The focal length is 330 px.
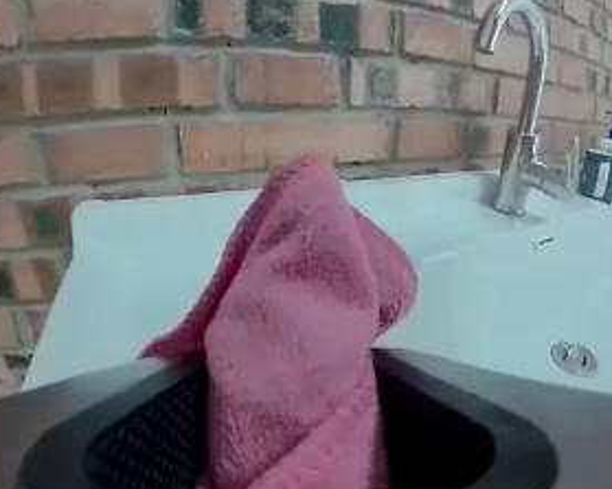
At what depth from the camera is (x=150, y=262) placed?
0.262 m

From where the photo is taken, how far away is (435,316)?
32.7 centimetres

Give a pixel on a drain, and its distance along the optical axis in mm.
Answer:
(575,358), 351 mm

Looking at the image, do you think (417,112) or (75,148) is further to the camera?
(417,112)

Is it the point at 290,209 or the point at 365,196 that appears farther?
the point at 365,196

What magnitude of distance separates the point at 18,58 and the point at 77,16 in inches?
2.49

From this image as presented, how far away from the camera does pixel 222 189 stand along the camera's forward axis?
0.320 metres

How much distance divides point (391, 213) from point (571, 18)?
51.7 cm

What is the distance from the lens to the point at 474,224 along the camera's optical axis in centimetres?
38.3

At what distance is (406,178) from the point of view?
40.2 cm

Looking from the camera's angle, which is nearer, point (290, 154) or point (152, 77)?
point (152, 77)

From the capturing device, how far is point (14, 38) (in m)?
0.184

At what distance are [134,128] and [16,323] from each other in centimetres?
25.9

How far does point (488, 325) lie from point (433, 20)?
0.360 metres

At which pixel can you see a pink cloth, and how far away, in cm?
[295, 387], 7.0 cm

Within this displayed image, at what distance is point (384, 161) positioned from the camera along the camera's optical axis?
38.3 cm

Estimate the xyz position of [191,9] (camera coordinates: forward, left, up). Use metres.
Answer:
(0.234, 0.099, 0.203)

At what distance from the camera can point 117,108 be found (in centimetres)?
24.8

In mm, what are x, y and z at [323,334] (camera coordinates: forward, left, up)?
(76, -4, -21)
